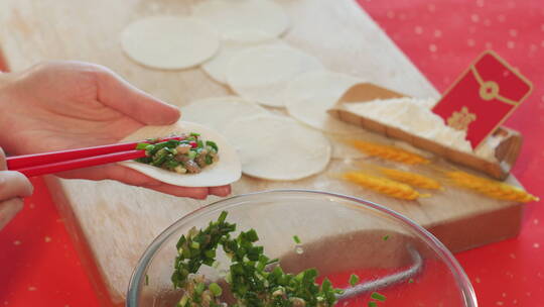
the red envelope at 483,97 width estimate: 0.07 meters
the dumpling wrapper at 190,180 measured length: 0.09 meters
